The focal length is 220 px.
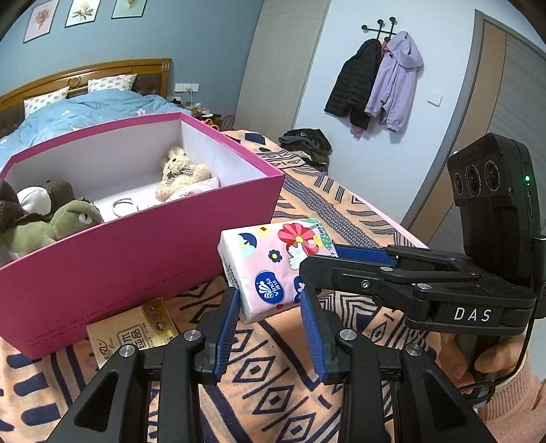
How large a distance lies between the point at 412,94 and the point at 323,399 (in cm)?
150.8

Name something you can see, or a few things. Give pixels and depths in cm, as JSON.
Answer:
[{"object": "pink box", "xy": [124, 267], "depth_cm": 12.5}]

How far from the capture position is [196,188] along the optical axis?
251mm

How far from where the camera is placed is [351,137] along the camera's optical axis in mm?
1446

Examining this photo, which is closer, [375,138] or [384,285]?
[384,285]

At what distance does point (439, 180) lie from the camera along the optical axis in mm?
1067

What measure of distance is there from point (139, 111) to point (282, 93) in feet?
3.924

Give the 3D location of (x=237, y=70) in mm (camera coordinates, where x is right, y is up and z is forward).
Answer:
(-367, 1620, 1960)

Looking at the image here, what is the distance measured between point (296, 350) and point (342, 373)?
0.134 meters

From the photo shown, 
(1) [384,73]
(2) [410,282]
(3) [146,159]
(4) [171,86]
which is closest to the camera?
(2) [410,282]

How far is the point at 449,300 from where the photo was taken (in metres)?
0.066

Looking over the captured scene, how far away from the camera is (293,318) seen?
0.667ft

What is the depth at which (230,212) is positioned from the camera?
0.176 meters

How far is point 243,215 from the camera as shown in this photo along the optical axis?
0.629 feet

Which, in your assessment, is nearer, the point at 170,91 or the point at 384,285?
the point at 384,285

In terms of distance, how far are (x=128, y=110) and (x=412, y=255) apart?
1663 millimetres

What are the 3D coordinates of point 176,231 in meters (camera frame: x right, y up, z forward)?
(-0.067, -0.006, 0.145)

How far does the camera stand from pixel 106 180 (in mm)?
272
